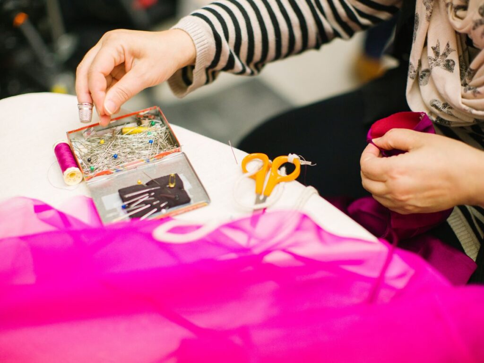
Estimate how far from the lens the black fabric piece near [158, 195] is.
59.8 cm
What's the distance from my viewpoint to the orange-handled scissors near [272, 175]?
61.0 cm
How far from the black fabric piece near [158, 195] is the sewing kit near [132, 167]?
5.5 cm
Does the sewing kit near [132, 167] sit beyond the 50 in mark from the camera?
no
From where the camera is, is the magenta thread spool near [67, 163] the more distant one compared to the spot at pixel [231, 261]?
yes
